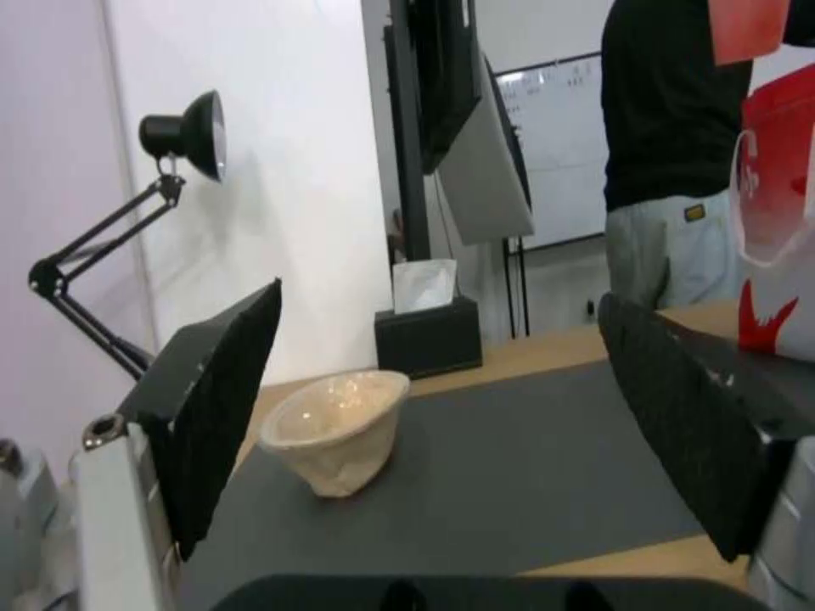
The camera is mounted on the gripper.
The distance from the camera to the black tissue box @ (x=428, y=342) is 78 cm.
Weighing the white bowl @ (x=327, y=448) against the bag @ (x=773, y=162) for camera distance, the nearer is the white bowl.
The distance separating the white bowl @ (x=327, y=448) and the black tissue box @ (x=428, y=342) is roughly 39 cm.
